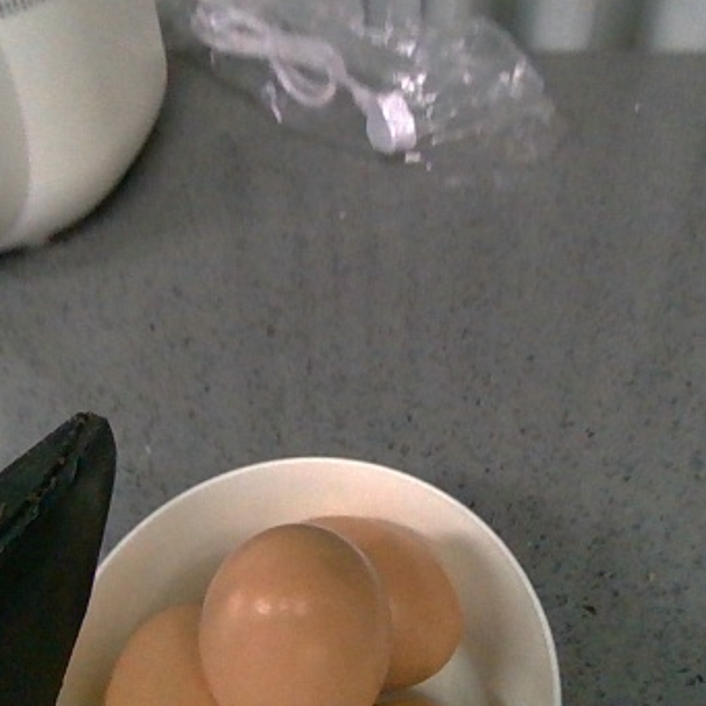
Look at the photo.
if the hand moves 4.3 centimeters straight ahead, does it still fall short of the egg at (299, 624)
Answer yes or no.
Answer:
no
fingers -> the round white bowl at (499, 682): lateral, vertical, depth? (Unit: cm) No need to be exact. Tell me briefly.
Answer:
You'd move 3 centimeters right, 12 centimeters down and 5 centimeters forward.
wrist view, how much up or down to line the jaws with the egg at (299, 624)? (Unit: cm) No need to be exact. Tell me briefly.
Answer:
Should be 8 centimeters down.
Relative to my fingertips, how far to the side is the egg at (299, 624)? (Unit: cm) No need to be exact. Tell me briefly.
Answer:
About 2 centimeters left.
